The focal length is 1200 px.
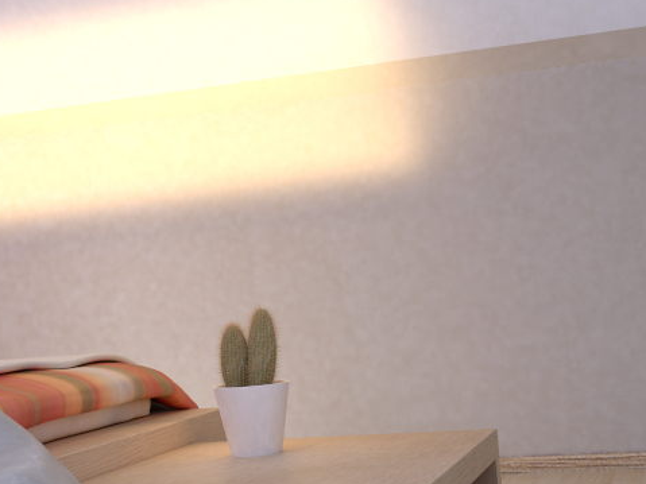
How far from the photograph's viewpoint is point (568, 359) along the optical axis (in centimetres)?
366

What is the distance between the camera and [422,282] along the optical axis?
12.4 ft

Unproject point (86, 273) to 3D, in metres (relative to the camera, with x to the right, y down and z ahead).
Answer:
(-0.82, 0.11, 4.14)

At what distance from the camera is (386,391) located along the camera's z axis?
382cm

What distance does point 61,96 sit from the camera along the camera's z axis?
13.3 ft

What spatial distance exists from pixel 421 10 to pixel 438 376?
3.72ft

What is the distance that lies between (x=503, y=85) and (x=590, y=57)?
27 centimetres

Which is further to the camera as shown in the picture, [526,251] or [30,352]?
[30,352]

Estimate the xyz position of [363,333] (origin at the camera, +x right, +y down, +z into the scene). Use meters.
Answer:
(0.13, 0.30, 3.85)

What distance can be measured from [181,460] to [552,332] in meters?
1.75

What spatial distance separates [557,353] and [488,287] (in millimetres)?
294

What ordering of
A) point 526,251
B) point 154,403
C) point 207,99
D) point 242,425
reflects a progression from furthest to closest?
point 207,99
point 526,251
point 154,403
point 242,425

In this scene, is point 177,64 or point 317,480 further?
point 177,64

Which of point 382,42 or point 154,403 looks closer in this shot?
point 154,403

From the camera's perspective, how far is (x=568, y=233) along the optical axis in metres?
3.67

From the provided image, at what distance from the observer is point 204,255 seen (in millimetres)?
4011

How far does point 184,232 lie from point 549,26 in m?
1.37

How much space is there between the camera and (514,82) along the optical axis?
3.73 metres

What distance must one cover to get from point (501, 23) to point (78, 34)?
4.42 feet

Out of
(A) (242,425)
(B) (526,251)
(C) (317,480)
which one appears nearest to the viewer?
(C) (317,480)

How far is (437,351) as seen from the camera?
3774mm

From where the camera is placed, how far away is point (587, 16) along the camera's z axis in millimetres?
3559

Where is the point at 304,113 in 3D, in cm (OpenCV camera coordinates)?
(-6, -42, 392)
